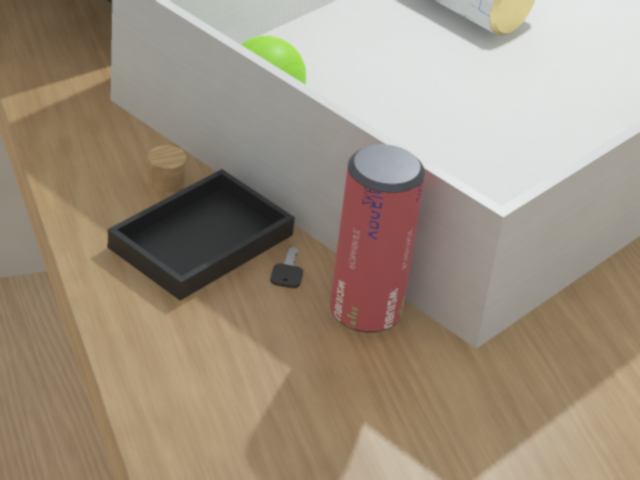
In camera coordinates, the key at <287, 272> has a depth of 1.25 m.
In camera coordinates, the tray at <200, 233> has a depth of 1.28 m.
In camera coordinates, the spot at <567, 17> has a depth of 1.58 m.
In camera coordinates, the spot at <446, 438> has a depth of 1.14 m.
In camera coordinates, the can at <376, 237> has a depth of 1.15 m.
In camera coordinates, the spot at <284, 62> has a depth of 1.36 m.
